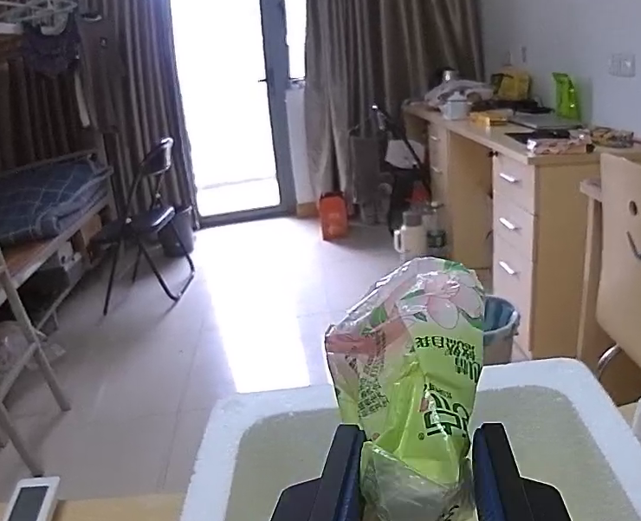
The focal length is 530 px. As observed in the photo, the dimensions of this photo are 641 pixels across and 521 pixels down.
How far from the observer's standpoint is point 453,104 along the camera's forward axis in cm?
234.8

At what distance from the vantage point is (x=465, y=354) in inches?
4.57

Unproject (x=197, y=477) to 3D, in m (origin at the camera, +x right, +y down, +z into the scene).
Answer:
(-0.050, 0.081, 0.190)

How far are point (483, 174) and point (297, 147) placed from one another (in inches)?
62.80

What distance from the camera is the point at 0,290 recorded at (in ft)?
5.64

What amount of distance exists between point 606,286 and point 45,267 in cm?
266.4

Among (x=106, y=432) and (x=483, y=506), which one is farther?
(x=106, y=432)

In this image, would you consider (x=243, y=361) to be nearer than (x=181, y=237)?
Yes

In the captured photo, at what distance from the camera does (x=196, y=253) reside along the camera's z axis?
321.3cm

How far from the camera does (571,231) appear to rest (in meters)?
1.50

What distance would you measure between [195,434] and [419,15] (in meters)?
2.82

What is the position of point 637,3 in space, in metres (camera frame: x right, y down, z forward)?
(1.085, -0.966, 1.520)

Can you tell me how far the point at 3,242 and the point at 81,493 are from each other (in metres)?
1.65

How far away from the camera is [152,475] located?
57.22 inches

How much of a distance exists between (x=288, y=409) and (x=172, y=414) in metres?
1.65

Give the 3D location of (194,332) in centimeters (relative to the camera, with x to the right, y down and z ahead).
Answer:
(-55.3, 30.2, 226.6)

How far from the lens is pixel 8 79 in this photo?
312.5cm

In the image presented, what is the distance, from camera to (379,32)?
3184 mm

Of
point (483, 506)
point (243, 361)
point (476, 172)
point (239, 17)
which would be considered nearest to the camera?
point (483, 506)

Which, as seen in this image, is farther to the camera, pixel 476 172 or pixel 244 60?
pixel 244 60

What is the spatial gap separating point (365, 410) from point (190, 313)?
2426 mm

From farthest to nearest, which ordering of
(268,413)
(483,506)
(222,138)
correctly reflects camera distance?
(222,138)
(268,413)
(483,506)

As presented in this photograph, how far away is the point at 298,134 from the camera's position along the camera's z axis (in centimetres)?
354.8
